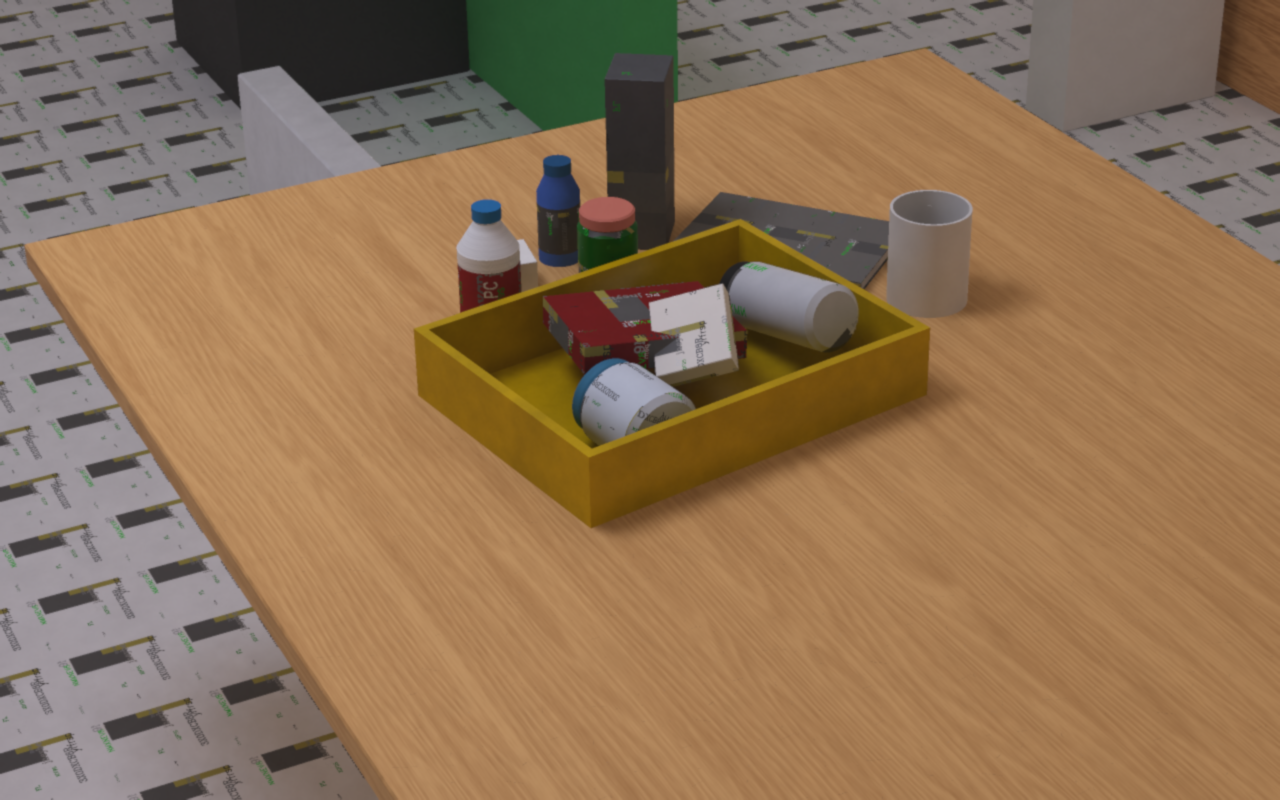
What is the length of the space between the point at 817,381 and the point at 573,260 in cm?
44.6

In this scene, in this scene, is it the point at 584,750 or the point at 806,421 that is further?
the point at 806,421

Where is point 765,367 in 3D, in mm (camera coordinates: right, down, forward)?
(125, -32, 2497)

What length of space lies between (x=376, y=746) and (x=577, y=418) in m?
0.472

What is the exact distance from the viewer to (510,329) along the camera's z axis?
2.486 m

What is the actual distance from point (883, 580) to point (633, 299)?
1.475 feet

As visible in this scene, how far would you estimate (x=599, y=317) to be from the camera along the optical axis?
95.44 inches

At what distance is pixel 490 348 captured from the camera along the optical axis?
2481mm

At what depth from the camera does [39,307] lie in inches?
161.59

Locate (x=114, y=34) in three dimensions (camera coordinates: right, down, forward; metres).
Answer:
(-1.080, -0.751, 5.142)

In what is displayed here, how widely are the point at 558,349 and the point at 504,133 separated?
2200 millimetres

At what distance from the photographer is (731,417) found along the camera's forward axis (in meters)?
2.301

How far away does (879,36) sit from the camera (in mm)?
5072

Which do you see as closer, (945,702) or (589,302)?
(945,702)

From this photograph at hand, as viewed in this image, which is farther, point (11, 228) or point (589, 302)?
point (11, 228)

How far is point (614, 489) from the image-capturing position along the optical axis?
88.55 inches

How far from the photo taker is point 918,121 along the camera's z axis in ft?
9.911

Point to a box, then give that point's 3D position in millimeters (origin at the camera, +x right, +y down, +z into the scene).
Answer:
[695, 335], at (53, -61, 2374)
